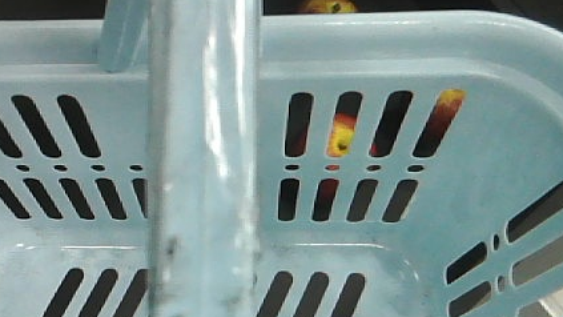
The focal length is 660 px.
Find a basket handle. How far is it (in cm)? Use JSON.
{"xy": [204, 208], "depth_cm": 8.7}
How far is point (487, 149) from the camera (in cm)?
23.6
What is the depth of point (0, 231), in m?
0.34
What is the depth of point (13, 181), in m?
0.30
